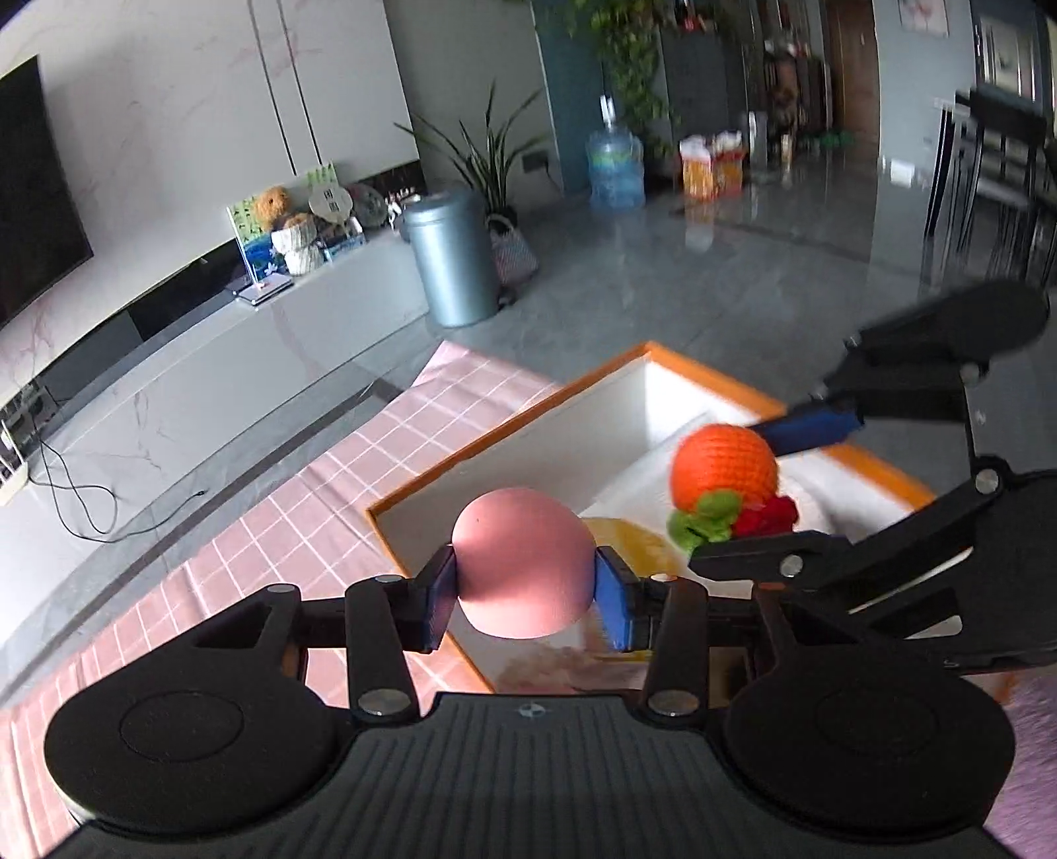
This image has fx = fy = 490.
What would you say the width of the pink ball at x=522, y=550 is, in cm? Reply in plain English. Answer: Measured across, the pink ball at x=522, y=550 comes to 3.6 cm.
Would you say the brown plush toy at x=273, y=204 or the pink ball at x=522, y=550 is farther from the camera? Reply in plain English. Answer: Of the brown plush toy at x=273, y=204 and the pink ball at x=522, y=550, the camera is farther from the brown plush toy.
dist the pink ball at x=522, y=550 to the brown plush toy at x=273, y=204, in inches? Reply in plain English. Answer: The distance from the pink ball at x=522, y=550 to the brown plush toy at x=273, y=204 is 59.6 in.
